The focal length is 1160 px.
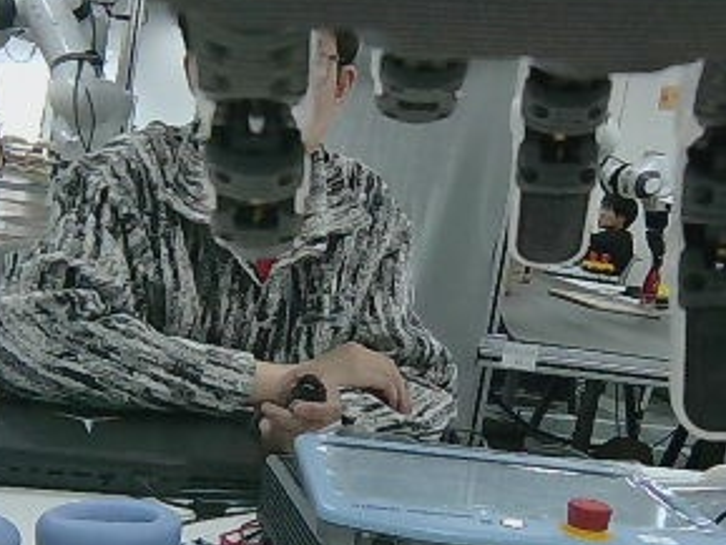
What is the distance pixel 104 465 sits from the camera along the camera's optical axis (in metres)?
0.999

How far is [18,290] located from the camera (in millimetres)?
1161

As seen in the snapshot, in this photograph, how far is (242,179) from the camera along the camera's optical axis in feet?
0.626

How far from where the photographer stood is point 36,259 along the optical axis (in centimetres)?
118.8

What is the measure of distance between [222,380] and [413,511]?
0.455 m

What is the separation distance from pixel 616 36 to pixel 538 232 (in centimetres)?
14.5

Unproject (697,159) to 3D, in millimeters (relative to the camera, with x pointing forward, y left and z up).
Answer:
(206, -60, 20)

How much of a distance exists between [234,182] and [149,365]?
0.984m

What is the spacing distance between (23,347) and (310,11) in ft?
3.554

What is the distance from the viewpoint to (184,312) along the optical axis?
130.9cm

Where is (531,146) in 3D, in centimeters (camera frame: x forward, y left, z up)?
(22.5, -3.3, 2.4)

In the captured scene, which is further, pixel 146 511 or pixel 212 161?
pixel 146 511

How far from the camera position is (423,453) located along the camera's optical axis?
904 mm

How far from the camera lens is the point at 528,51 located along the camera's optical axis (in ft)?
0.342

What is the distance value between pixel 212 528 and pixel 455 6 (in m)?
0.875

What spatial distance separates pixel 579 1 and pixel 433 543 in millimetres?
645

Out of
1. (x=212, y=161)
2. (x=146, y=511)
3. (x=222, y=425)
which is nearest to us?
(x=212, y=161)

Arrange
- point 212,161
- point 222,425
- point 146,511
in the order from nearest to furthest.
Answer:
point 212,161, point 146,511, point 222,425

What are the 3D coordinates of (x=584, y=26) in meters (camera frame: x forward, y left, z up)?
(0.100, -0.019, 0.021)

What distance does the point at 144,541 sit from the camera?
74.1cm

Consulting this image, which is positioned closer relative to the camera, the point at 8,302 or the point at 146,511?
the point at 146,511

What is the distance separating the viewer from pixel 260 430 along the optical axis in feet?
3.725
